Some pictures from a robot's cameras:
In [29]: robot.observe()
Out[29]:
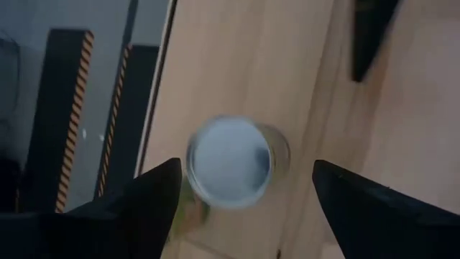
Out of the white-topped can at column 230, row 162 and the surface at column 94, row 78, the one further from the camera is the surface at column 94, row 78.
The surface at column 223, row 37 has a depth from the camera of twenty-eight centimetres.
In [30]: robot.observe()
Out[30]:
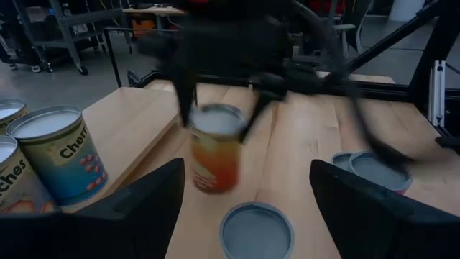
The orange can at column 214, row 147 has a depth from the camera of twenty-six centimetres.
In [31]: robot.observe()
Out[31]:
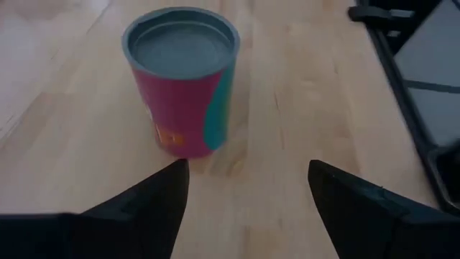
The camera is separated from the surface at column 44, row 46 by twenty-four centimetres.
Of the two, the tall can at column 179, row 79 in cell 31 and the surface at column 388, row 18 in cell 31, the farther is the surface at column 388, row 18 in cell 31.
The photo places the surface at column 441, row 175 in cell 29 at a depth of twenty-four centimetres.
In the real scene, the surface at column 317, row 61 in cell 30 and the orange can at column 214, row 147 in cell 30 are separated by two hundred ninety-nine centimetres, point to point.
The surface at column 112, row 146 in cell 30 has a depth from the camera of thirty-seven centimetres.
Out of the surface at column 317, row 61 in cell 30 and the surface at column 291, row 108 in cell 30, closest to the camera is the surface at column 291, row 108 in cell 30.
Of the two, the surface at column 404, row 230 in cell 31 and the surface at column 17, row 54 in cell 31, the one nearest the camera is the surface at column 404, row 230 in cell 31.
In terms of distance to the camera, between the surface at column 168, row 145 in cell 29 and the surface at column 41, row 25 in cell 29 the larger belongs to the surface at column 41, row 25 in cell 29.
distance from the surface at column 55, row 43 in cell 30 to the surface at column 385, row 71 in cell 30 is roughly four hundred thirty-eight centimetres
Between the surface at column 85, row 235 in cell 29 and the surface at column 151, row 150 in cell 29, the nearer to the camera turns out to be the surface at column 85, row 235 in cell 29.
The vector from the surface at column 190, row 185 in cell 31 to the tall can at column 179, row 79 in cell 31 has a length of nine centimetres.
